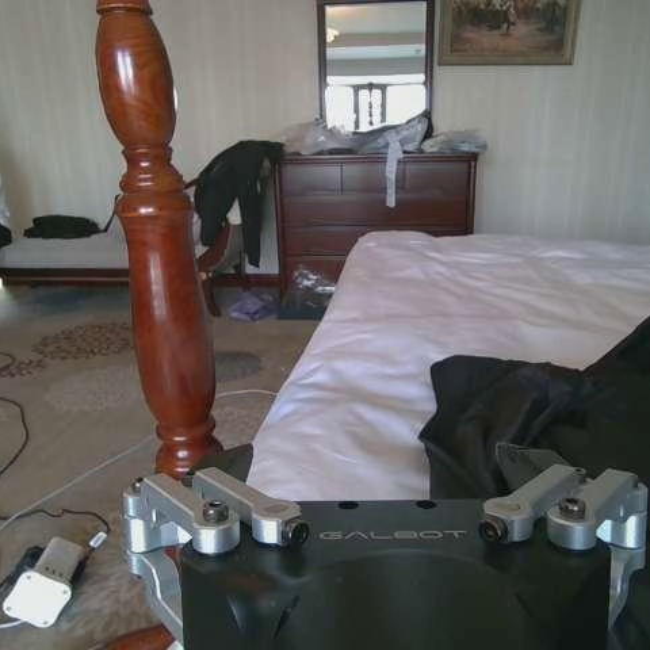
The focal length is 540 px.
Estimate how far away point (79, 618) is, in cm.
106.7
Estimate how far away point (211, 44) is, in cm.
333.3
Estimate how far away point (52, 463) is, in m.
1.62
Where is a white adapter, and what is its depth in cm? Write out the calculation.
Location: (45, 596)
Endpoints: (28, 569), (70, 595)
Span in pixels = sqrt((70 - 28)**2 + (595 - 569)**2) = 49 px
True span ~ 9.7 cm
Distance from the camera = focal length * true span / span in pixels = 540 * 9.7 / 49 = 106.9 cm
